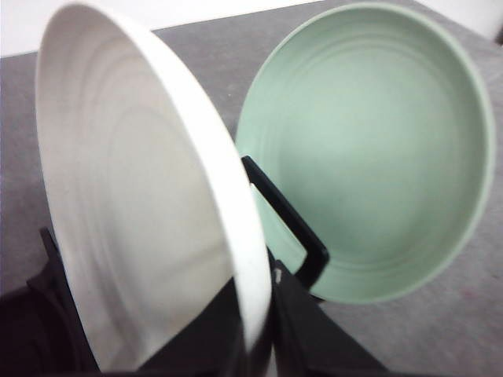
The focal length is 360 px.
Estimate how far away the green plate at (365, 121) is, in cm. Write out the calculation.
Real size ~ 18.3 cm
Edges: (311, 20), (439, 270)
Size in pixels = sqrt((439 - 311)**2 + (270 - 20)**2) = 281 px
Distance = focal length * real size / size in pixels = 360 * 18.3 / 281 = 23.4 cm
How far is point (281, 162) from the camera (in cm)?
30.5
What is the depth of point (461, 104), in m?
0.200
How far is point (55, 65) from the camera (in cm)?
17.1
